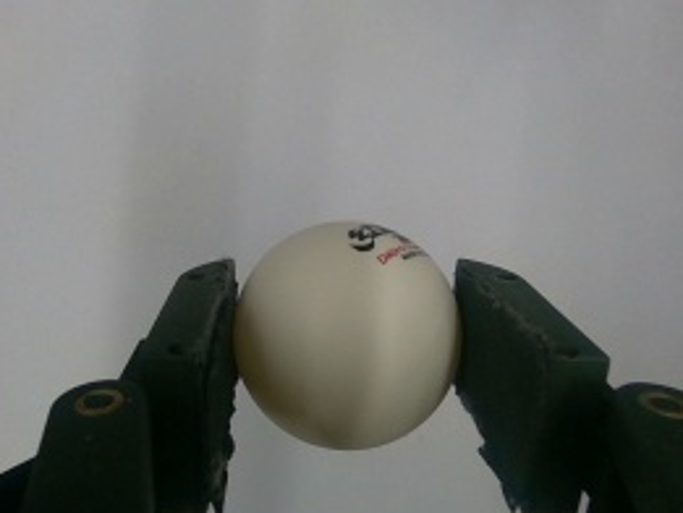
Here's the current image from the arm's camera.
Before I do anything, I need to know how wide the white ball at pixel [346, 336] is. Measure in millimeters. Approximately 33 mm
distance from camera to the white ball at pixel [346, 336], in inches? Approximately 3.0 in
